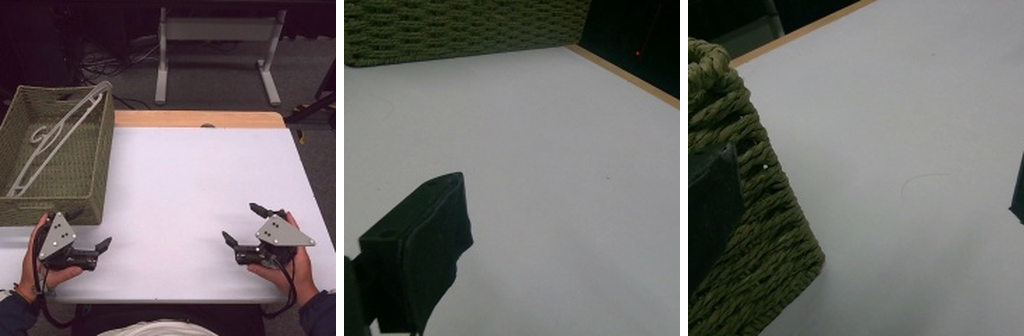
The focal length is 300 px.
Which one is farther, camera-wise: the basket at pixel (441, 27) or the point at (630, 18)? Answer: the point at (630, 18)
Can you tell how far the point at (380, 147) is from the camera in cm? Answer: approx. 24.1 cm
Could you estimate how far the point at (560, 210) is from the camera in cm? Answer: approx. 21.7 cm
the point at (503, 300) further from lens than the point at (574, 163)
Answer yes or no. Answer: no
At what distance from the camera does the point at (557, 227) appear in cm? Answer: approx. 20.6 cm
